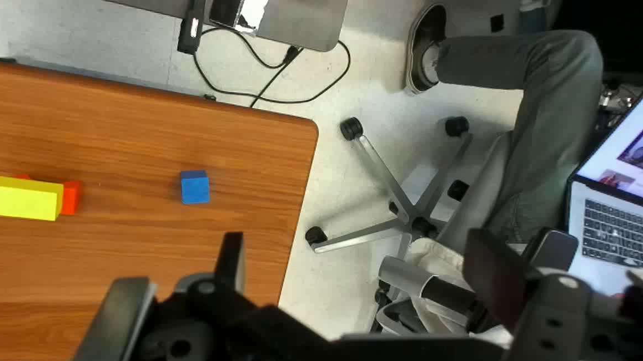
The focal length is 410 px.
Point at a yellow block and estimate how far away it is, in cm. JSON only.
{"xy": [21, 199], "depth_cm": 37.1}
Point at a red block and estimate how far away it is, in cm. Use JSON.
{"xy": [71, 198], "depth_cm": 41.7}
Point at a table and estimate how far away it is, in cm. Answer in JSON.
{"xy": [126, 249], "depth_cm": 47.9}
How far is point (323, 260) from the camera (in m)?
1.36
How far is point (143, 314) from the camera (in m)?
0.10
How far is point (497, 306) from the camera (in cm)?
13.6
